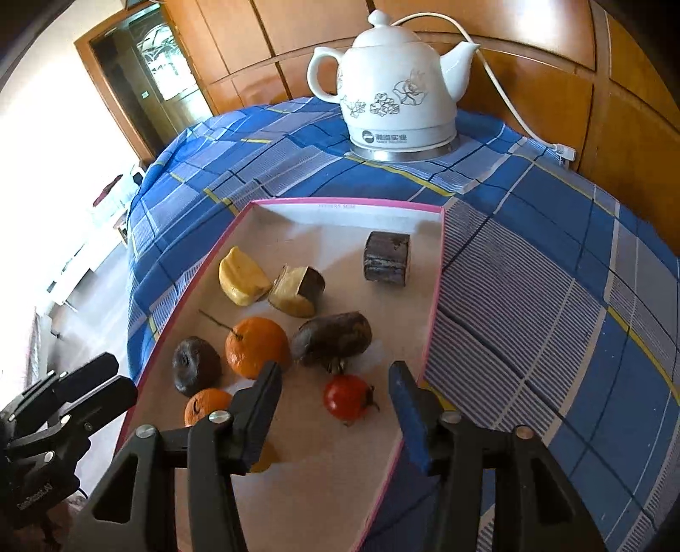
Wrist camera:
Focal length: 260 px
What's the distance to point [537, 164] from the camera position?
The camera is 0.227 metres from point [537, 164].
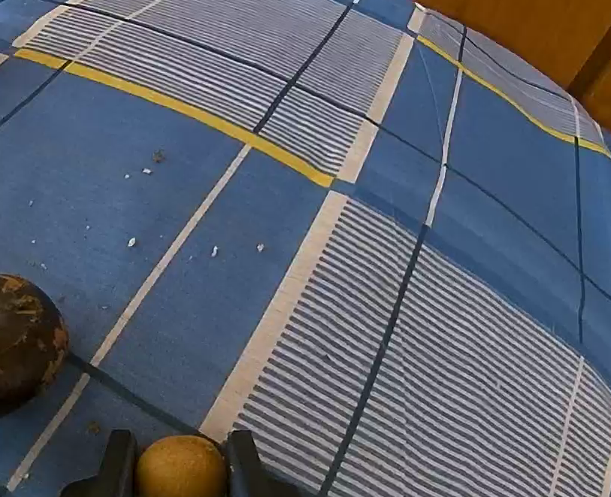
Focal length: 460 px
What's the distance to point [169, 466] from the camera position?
The camera is 0.097 metres from point [169, 466].
